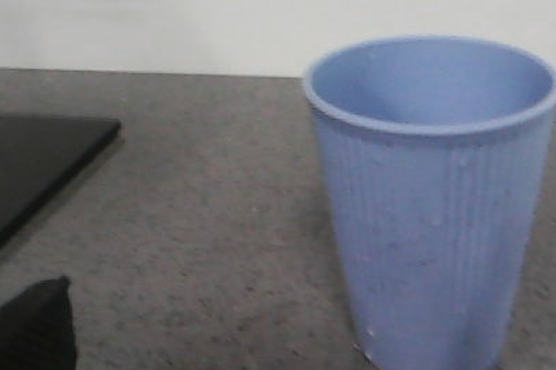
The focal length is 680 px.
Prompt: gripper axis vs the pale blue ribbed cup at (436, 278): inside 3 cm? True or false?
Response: false

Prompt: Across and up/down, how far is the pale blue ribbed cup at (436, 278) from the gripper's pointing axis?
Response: Go 0.03 m to the right and 0.04 m down.

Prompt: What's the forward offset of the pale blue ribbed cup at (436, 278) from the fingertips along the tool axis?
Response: Around 0.08 m to go.

